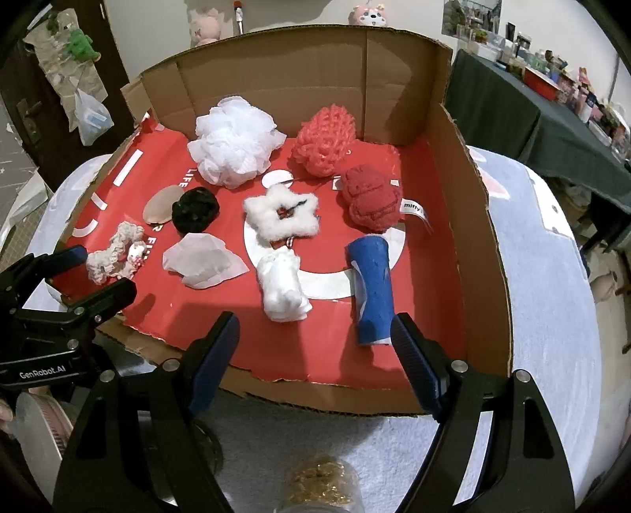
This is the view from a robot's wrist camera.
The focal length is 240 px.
Input: How far is the spot at (459, 377) located from the spot at (258, 182)?
Options: 12 cm | 23 cm | 45 cm | 89 cm
Output: 23 cm
Input: Would you say the spot at (187, 253) lies more than 30 cm from where the camera is?
Options: Yes | No
Output: No
Input: In terms of distance to the camera, which is greater: the spot at (459, 377) or the spot at (142, 211)?
Options: the spot at (459, 377) | the spot at (142, 211)
Output: the spot at (142, 211)
Input: From this vantage point, how far off is the spot at (258, 182)?
Options: 114 cm | 52 cm | 24 cm | 11 cm
Output: 24 cm
Input: How far is the spot at (299, 448) from me, looking through this camera?
Options: 25 cm | 55 cm | 12 cm | 120 cm
Output: 12 cm
Input: What distance is the spot at (292, 170) from the camera at?
Options: 16 cm | 24 cm
Output: 24 cm
